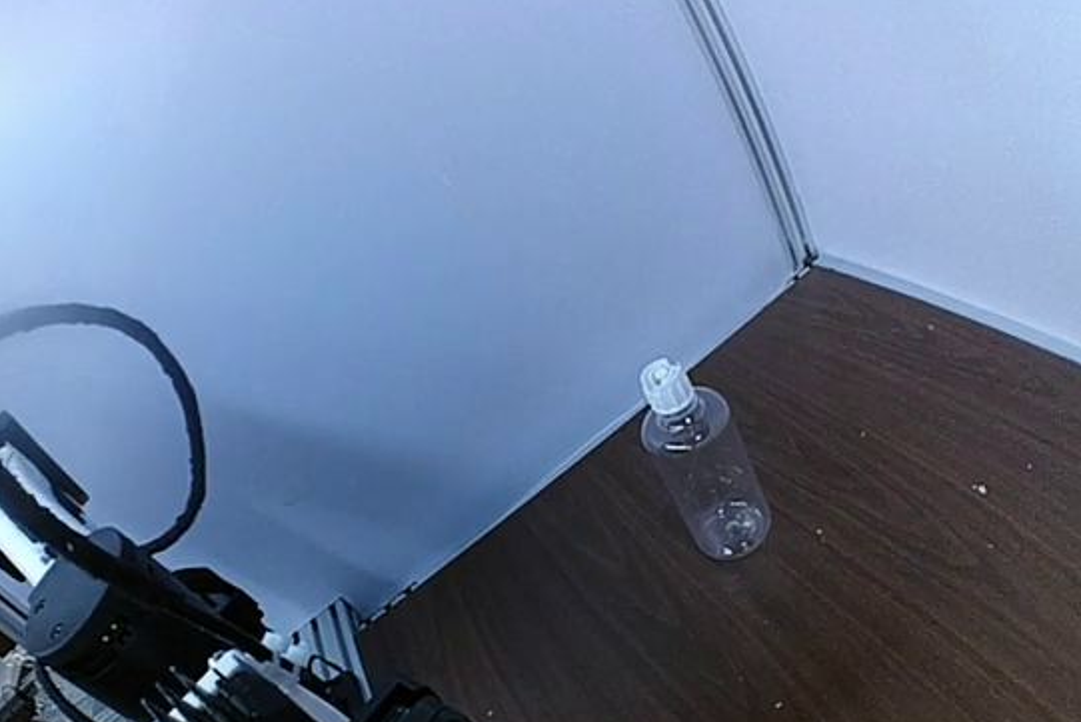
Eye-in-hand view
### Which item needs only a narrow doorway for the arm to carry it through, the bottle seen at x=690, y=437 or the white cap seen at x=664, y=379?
the white cap

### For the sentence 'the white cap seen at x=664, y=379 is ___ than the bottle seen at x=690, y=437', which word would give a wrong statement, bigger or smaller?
bigger

